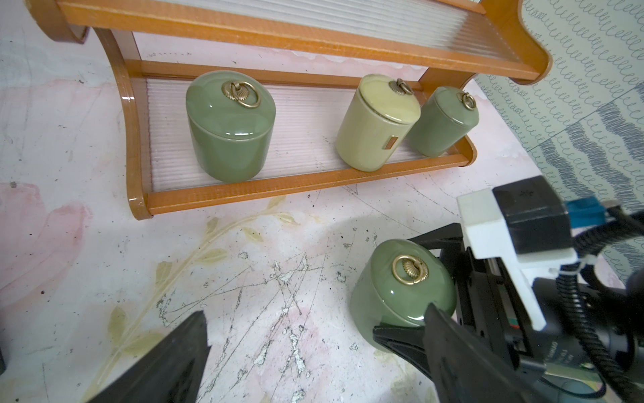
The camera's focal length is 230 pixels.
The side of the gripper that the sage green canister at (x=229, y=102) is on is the left.
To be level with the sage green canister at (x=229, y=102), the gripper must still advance 133 mm.
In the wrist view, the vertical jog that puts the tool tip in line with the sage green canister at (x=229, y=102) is 68 mm up.
